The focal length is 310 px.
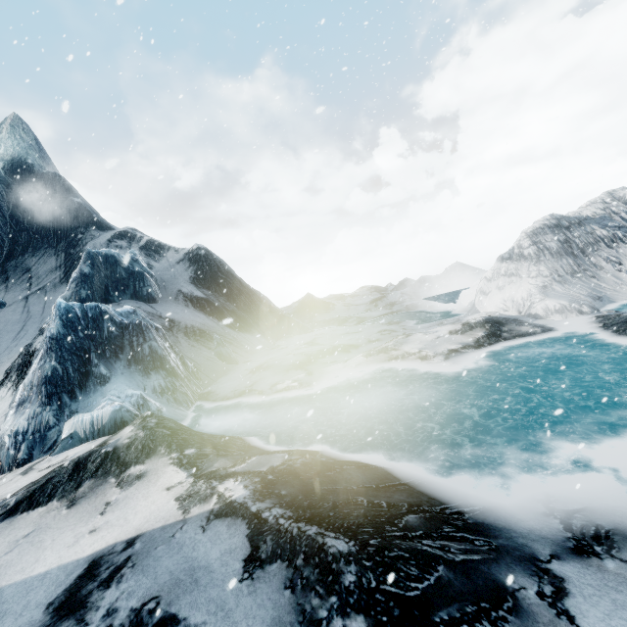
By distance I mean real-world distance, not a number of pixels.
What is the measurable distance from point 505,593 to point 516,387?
6938 millimetres

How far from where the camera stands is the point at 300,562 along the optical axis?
3.39 meters

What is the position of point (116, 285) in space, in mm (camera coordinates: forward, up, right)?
(22234, 1980, -14001)

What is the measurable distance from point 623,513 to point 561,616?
209 centimetres

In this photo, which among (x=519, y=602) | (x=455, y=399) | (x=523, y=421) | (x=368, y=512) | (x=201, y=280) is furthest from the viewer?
(x=201, y=280)

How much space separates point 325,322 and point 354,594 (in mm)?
31579

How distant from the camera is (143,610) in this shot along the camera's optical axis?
339cm

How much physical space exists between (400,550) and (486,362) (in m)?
9.24

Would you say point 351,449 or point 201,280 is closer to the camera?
point 351,449

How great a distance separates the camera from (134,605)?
3484 millimetres

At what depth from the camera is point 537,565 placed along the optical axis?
342 centimetres

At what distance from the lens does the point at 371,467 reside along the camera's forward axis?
6.01m

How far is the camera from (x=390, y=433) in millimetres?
8039

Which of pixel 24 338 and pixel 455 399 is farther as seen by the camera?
pixel 24 338

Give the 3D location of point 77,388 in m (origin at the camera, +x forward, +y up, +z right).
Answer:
(12.84, -3.07, -9.65)

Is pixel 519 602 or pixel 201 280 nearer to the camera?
pixel 519 602

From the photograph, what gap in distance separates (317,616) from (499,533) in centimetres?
261

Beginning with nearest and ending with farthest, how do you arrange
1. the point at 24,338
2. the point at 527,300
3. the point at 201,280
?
the point at 527,300, the point at 24,338, the point at 201,280

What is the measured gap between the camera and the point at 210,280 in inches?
1079

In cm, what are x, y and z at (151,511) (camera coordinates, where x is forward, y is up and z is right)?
(542, -343, -280)

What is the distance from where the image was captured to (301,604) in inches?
119

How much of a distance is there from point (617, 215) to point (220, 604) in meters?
28.1

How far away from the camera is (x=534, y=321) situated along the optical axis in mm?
14406
